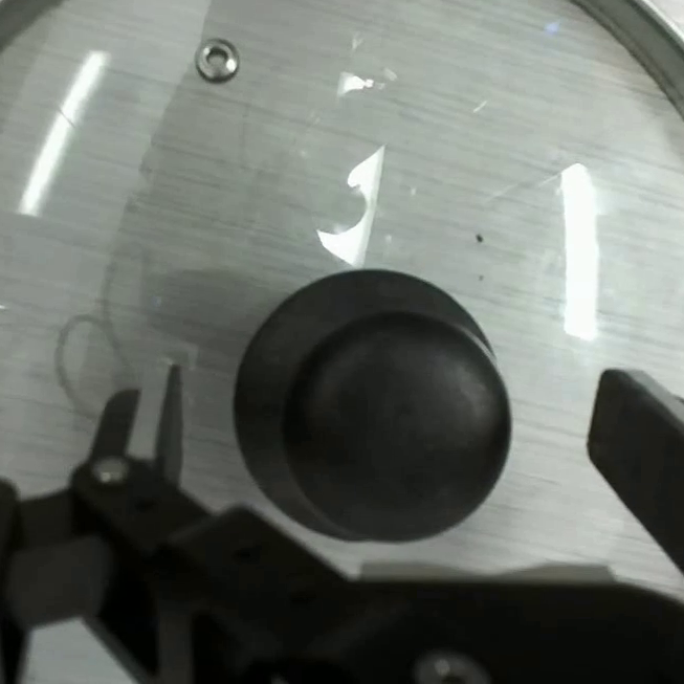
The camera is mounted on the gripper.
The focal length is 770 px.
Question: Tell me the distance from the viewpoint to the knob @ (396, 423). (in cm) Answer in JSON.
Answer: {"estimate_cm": 16.0}

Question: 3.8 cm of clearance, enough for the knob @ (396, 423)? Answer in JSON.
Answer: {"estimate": false}

